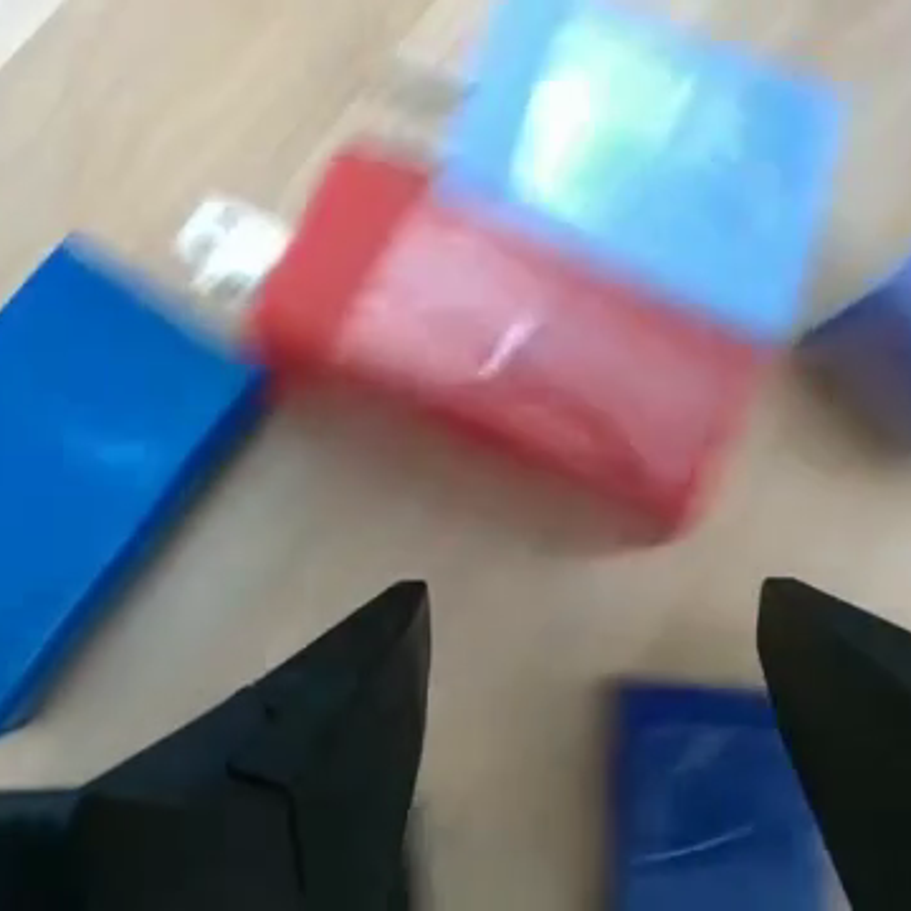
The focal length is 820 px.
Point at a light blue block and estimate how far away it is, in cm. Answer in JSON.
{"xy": [649, 148], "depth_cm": 11.7}
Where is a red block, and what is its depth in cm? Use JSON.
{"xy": [507, 373], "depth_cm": 10.9}
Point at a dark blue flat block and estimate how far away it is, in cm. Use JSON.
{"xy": [18, 494], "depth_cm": 10.6}
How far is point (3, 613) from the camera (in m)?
0.10
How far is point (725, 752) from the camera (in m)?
0.12
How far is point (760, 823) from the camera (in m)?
0.12
